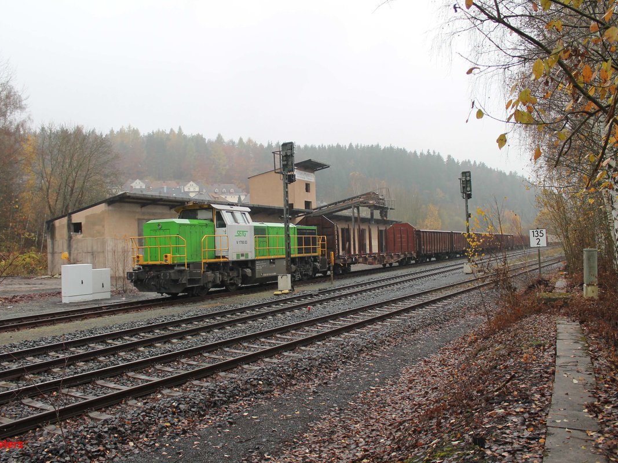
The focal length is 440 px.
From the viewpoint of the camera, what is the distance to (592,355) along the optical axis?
19.2 ft

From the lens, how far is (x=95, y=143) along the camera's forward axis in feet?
132

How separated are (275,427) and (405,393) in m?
2.29

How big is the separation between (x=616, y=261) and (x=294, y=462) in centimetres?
929

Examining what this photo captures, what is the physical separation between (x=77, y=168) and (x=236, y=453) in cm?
4009

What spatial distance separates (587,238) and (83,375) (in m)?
16.2

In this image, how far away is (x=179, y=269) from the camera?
1516 cm

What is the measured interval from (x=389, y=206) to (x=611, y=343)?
3347 centimetres

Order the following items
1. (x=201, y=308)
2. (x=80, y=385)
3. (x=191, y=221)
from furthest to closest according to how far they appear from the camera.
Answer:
(x=191, y=221) > (x=201, y=308) > (x=80, y=385)

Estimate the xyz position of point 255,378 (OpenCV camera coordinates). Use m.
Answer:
(-0.83, 2.27, 6.70)

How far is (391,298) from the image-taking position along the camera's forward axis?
15.1 m

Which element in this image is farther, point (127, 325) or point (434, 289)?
point (434, 289)

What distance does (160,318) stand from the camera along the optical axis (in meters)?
12.0

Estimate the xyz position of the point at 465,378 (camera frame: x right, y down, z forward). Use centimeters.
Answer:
(234, 220, 661)

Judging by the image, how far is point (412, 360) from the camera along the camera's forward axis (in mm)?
8380

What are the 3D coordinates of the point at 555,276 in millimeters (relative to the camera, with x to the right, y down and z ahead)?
(10241, 1872, 18522)

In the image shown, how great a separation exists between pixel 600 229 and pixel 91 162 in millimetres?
39547

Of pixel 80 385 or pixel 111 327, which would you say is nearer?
pixel 80 385

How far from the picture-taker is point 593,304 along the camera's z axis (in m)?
9.20

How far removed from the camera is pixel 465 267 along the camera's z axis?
2434cm

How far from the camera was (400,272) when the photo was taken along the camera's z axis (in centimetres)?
2834

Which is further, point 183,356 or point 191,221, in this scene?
point 191,221

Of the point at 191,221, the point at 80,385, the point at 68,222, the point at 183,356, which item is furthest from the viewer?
the point at 68,222
